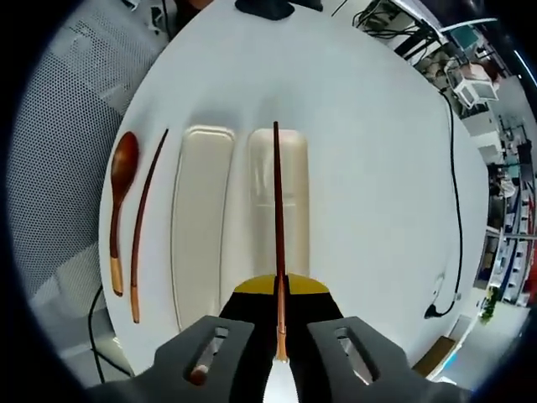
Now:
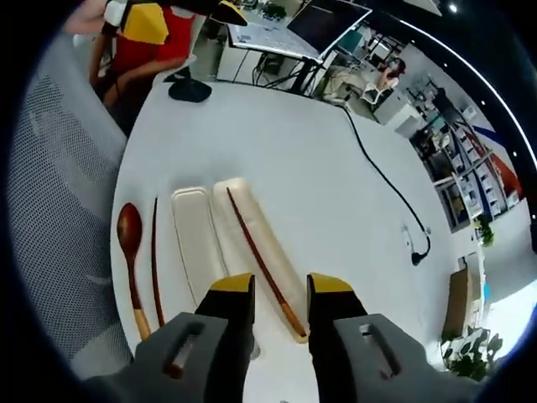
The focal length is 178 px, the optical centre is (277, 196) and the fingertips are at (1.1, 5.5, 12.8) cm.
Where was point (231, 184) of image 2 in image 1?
[283, 137]
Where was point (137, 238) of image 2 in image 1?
[129, 176]
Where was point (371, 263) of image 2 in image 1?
[391, 302]
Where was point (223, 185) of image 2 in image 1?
[270, 135]
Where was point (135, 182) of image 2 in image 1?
[150, 104]
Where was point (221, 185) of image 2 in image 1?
[267, 136]
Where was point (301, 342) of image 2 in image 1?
[282, 359]
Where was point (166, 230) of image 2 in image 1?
[165, 175]
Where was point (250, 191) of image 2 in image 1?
[306, 155]
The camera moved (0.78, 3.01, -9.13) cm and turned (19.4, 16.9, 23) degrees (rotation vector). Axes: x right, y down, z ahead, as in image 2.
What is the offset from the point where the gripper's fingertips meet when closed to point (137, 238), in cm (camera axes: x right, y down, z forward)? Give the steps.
In image 1: (129, 176)
Lens distortion: too large to triangulate
Estimated depth: about 16.4 cm
Right of the camera: about -17.3 cm
Down from the camera: about 5.2 cm
Offset = (right, down, depth) - fingertips = (-17.3, 5.2, 16.4) - (1.1, 5.5, 12.8) = (-18.4, -0.3, 3.6) cm
Would the fingertips close on that exact spot? no
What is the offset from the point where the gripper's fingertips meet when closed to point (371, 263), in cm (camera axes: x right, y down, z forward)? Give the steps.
In image 1: (391, 302)
Lens distortion: large, but it has little effect on this depth
With the camera's turn undone = (391, 302) rotated by (-19.4, -16.9, -23) degrees = (389, 321)
Shift in y = 321 - 263 = 58 px
Pixels from centre = 321 - 196 = 125 px
Depth = (focal length * move down - pixels from centre * move ahead) / shift = (178 * 3.01 - 125 * (-9.13)) / 58 = (535.78 - (-1141.25)) / 58 = 1677.03 / 58 = 28.9 cm
Right of the camera: about 17.8 cm
Down from the camera: about 12.8 cm
Offset = (right, down, depth) - fingertips = (17.8, 12.8, 28.9) - (1.1, 5.5, 12.8) = (16.7, 7.3, 16.1) cm
Would the fingertips close on that exact spot? no
